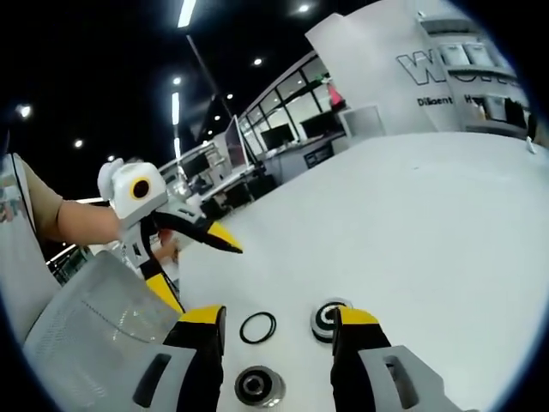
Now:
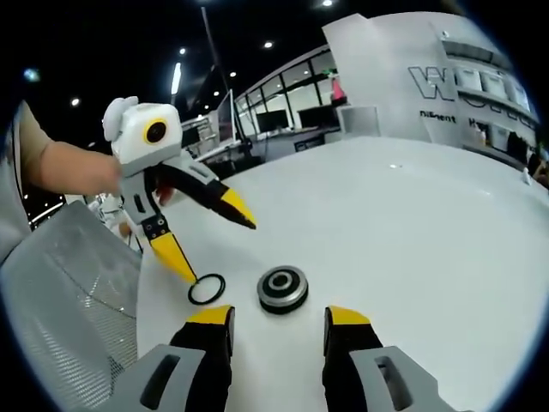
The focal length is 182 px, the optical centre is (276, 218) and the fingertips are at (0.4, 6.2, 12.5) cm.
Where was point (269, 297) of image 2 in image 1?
[321, 329]
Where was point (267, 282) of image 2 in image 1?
[319, 316]
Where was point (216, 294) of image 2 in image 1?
[268, 333]
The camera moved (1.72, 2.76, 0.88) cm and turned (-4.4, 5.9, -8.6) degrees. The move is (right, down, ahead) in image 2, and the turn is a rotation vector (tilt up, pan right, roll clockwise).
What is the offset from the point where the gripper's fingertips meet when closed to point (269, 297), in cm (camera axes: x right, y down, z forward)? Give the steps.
In image 1: (321, 329)
Lens distortion: too large to triangulate
Estimated depth ≈ 13.2 cm
Right of the camera ≈ -0.5 cm
Down from the camera ≈ 6.2 cm
From the fingertips = (right, down, depth) − fingertips = (-0.5, 6.2, 13.2) − (0.4, 6.2, 12.5) = (-0.9, 0.0, 0.7) cm
Between the fingers? maybe
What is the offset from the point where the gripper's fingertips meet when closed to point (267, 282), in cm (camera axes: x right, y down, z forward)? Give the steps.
In image 1: (319, 316)
Lens distortion: too large to triangulate
Estimated depth ≈ 14.4 cm
Right of the camera ≈ -0.8 cm
Down from the camera ≈ 5.4 cm
From the fingertips = (right, down, depth) − fingertips = (-0.8, 5.4, 14.4) − (0.4, 6.2, 12.5) = (-1.2, -0.8, 1.9) cm
Between the fingers? no
